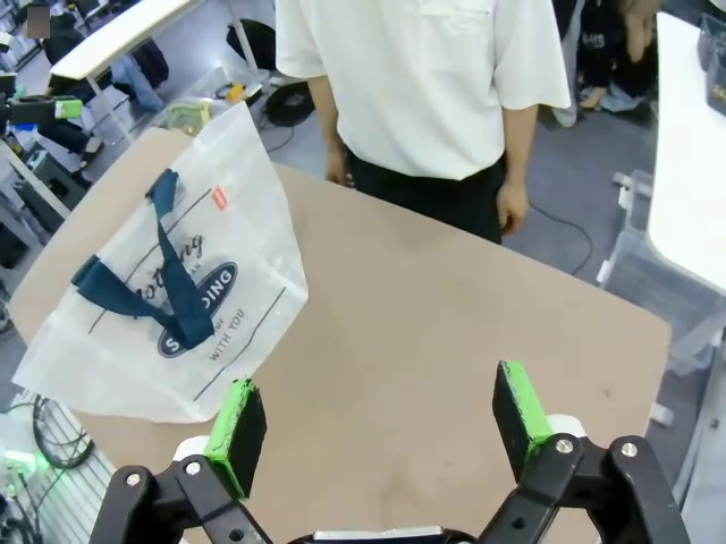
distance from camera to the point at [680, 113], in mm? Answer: 638 mm
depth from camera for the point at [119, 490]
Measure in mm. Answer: 78 mm
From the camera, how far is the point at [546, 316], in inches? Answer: 20.7 in
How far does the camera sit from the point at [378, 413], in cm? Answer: 52.3 cm
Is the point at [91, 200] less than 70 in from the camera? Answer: yes
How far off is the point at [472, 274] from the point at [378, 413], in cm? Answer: 24.9 cm
